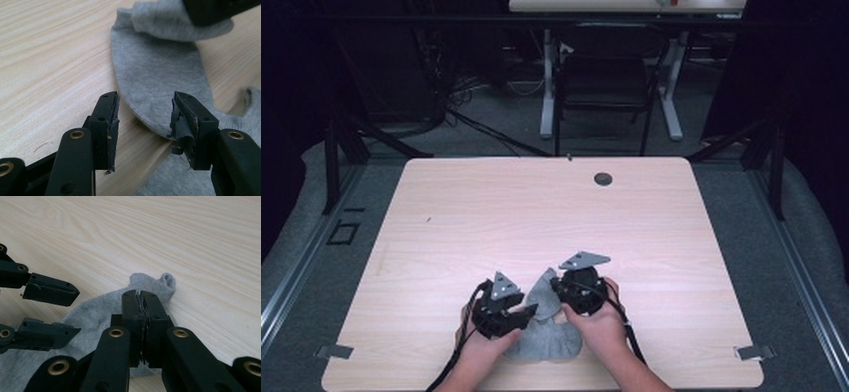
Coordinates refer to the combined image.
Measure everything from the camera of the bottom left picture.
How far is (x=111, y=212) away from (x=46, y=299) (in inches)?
6.39

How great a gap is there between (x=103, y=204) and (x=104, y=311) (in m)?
0.179

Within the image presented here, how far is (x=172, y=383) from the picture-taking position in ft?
0.217

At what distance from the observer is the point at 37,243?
8.93 inches

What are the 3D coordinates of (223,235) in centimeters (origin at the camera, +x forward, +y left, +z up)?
(20.9, -10.7, 6.8)

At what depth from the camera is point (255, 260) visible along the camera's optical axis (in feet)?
0.616

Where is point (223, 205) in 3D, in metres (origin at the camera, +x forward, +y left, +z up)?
(0.236, -0.121, 0.116)

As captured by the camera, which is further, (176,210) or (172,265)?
(176,210)

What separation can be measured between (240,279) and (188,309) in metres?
0.062

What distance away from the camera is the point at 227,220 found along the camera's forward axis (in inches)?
8.72

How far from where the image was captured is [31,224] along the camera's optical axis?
0.250 meters

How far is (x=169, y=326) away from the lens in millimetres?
76

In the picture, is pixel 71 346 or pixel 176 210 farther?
pixel 176 210

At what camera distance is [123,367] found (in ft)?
0.173

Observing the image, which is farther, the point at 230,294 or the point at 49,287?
the point at 230,294

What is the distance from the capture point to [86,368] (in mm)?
62

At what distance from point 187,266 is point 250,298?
6.5 centimetres
